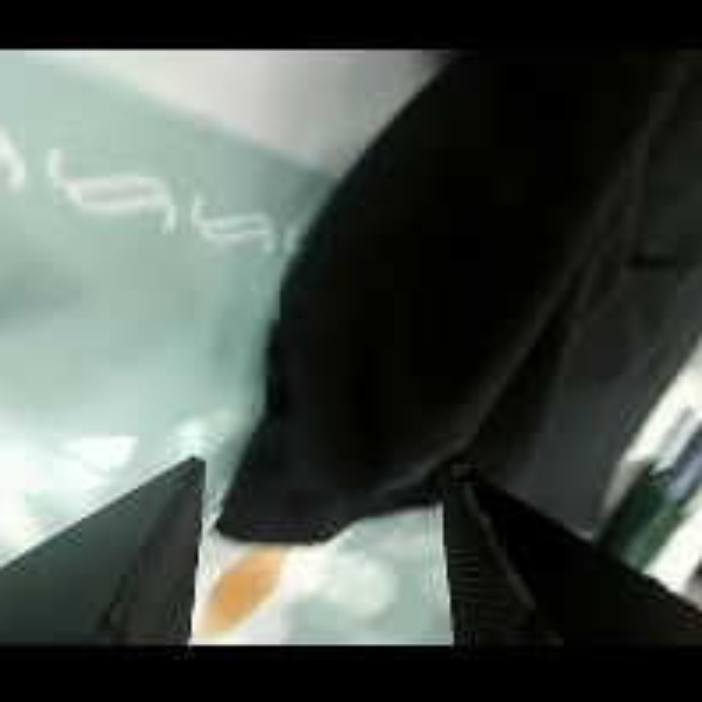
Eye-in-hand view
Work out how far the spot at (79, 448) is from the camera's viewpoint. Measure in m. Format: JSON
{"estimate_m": 0.19}
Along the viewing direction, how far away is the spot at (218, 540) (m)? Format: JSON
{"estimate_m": 0.26}
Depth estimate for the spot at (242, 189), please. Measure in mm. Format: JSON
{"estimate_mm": 193}
